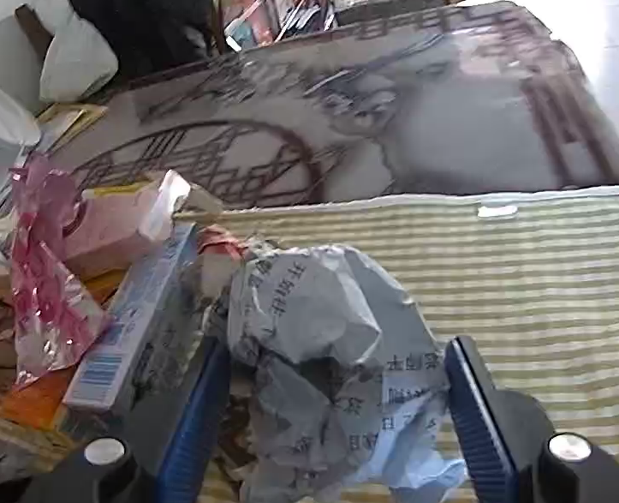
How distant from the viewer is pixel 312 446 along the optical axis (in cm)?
11.1

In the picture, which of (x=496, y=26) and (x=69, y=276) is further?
(x=496, y=26)

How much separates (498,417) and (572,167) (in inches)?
12.86

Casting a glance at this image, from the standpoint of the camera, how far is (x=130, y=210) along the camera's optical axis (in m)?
0.34

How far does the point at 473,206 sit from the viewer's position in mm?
353

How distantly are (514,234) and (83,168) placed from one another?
527 mm

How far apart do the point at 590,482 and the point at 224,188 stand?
0.44 meters

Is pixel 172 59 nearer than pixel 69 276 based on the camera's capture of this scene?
No

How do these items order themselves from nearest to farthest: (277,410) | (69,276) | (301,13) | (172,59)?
(277,410) → (69,276) → (172,59) → (301,13)

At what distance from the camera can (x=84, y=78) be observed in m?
0.83

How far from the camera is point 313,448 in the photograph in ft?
0.36

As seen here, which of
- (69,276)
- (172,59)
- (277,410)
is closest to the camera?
(277,410)

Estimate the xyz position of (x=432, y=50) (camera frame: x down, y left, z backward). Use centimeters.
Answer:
(-23.5, -14.4, -57.9)

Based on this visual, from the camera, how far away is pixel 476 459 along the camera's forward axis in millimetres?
88

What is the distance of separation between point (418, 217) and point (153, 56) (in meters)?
0.77

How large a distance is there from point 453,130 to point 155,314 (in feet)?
0.96

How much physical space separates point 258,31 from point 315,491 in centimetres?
149.1

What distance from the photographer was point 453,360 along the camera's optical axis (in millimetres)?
112

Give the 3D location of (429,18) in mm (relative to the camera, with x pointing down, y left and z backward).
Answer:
(-324, -165, -672)

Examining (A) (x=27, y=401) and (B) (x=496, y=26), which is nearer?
(A) (x=27, y=401)

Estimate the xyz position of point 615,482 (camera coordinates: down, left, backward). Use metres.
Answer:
(0.035, -0.045, -0.063)

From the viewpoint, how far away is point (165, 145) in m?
0.59

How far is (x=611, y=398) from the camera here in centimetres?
21.6
